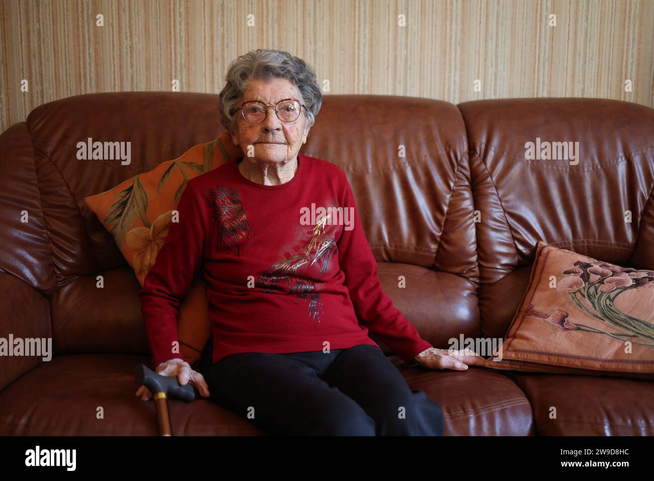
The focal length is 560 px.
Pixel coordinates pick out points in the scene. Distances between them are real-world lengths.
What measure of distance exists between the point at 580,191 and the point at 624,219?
176mm

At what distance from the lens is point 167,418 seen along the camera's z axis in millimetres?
1271

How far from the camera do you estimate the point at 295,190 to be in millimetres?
1603

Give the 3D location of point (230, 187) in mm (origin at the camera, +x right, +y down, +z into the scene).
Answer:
(-276, -150, 1584)

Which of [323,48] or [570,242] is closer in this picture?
[570,242]

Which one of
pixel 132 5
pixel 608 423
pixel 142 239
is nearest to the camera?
pixel 608 423

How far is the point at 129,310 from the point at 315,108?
0.87m

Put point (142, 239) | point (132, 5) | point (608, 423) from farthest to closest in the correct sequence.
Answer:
point (132, 5) > point (142, 239) > point (608, 423)

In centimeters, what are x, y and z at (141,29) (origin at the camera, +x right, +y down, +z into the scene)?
(-76, -86, 226)

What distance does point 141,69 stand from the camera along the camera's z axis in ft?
7.52

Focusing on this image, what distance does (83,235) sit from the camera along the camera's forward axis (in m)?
1.85

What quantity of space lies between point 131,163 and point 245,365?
89 centimetres

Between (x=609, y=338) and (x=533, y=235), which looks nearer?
(x=609, y=338)

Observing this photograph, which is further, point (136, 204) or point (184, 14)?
point (184, 14)

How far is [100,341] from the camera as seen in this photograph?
1.78m

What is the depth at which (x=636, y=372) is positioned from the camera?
1.52 m

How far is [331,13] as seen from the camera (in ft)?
7.48

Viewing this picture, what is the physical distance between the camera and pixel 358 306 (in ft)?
5.47

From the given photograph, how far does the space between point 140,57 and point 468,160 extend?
1.39 metres

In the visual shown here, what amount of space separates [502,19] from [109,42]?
63.6 inches

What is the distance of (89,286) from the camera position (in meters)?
1.84

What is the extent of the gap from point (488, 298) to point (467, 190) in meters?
0.38

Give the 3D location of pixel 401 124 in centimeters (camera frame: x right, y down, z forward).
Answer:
(26, -41, 196)
